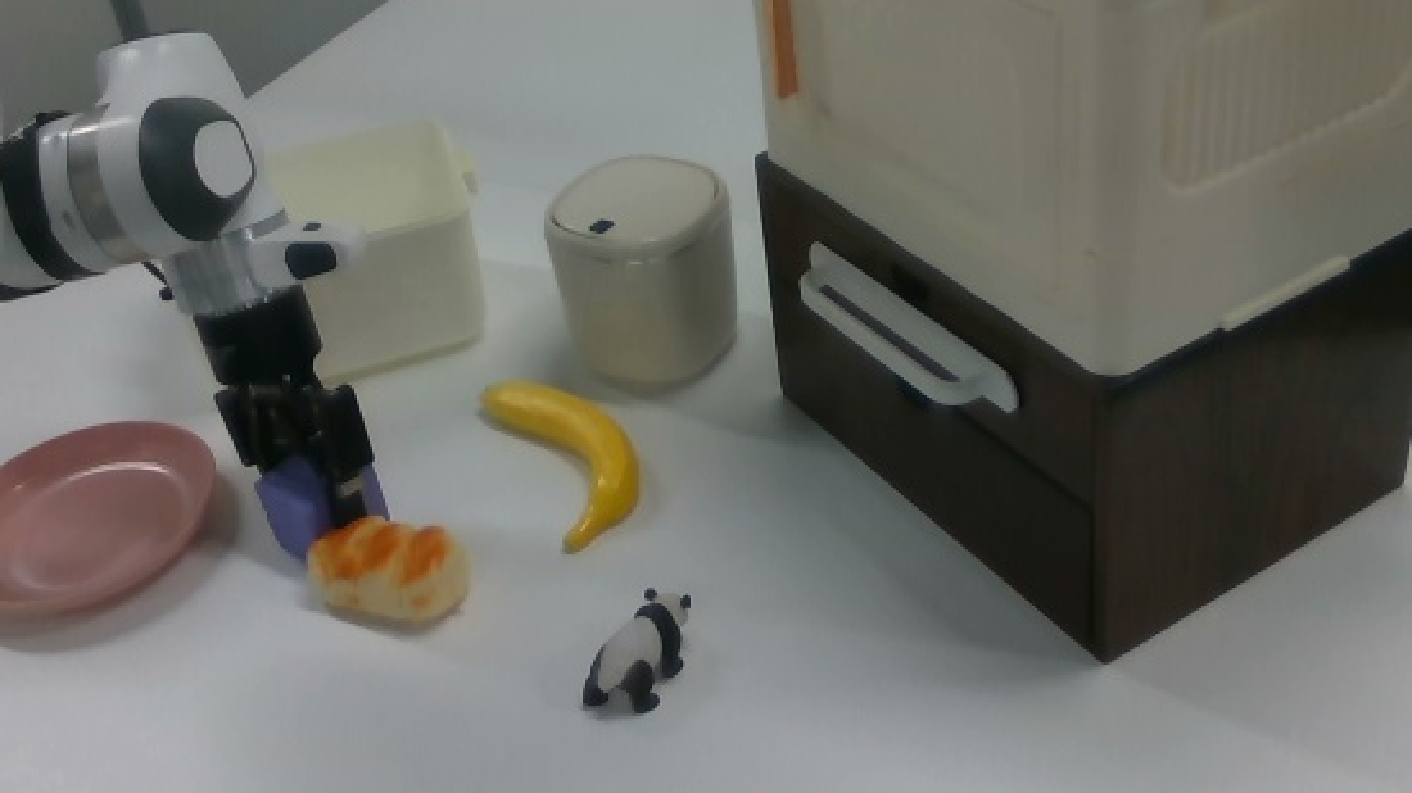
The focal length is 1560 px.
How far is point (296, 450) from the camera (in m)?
1.058
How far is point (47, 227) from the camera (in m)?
0.915
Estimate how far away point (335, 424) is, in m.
1.034
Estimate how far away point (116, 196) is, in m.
0.905
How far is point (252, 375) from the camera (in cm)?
103.8
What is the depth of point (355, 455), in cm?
105.1
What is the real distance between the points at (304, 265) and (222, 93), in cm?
12.3
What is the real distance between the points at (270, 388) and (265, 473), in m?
0.084
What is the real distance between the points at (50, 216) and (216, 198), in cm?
9.5
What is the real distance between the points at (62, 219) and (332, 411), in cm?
21.6
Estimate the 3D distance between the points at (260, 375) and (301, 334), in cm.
3.9
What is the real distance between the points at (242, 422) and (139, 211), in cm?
25.6
